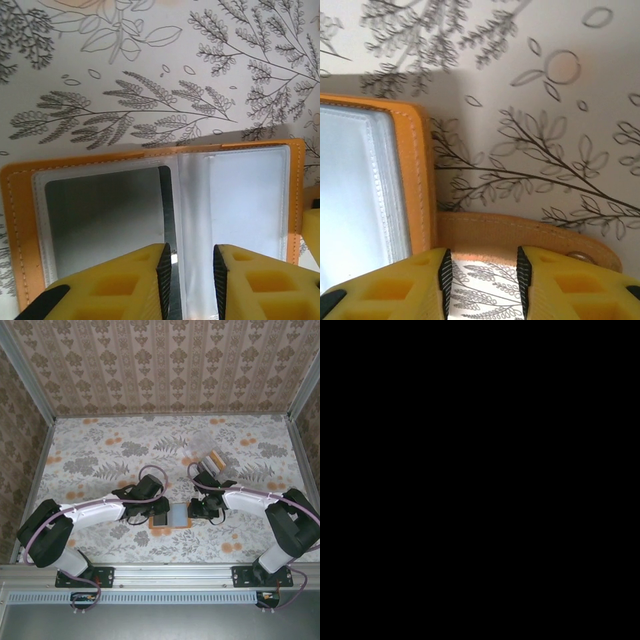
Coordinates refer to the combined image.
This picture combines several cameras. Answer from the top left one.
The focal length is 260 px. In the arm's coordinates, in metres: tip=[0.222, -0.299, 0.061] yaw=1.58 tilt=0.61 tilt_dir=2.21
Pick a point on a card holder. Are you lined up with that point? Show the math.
Card holder: pixel (17, 213)
Where the gripper would land if it went straight down: (154, 223)
Gap right in the picture ≈ -0.057 m
Gap up in the picture ≈ 0.013 m
Picture right, in the arm's axes = (cos(yaw), sin(yaw)) = (cos(1.58), sin(1.58)) = (-0.009, 1.000)
Picture up, in the arm's axes = (-sin(yaw), cos(yaw)) = (-1.000, -0.009)
Move = gap right × picture right + gap up × picture up = -0.057 × (-0.009, 1.000) + 0.013 × (-1.000, -0.009) = (-0.012, -0.057) m
Goal = tip + move = (0.222, -0.299) + (-0.012, -0.057) = (0.210, -0.356) m
Length of the move = √((-0.012)² + (-0.057)²) = 0.058 m
Lined up (within 0.02 m)? 0.058 ≥ 0.02, so no
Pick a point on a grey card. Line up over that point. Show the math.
Grey card: pixel (100, 213)
Where the gripper would land if it went straight down: (154, 223)
Gap right in the picture ≈ -0.025 m
Gap up in the picture ≈ 0.008 m
Picture right, in the arm's axes = (cos(yaw), sin(yaw)) = (cos(1.58), sin(1.58)) = (-0.009, 1.000)
Picture up, in the arm's axes = (-sin(yaw), cos(yaw)) = (-1.000, -0.009)
Move = gap right × picture right + gap up × picture up = -0.025 × (-0.009, 1.000) + 0.008 × (-1.000, -0.009) = (-0.008, -0.025) m
Goal = tip + move = (0.222, -0.299) + (-0.008, -0.025) = (0.214, -0.324) m
Length of the move = √((-0.008)² + (-0.025)²) = 0.026 m
Lined up already (within 0.02 m)? 0.026 ≥ 0.02, so no
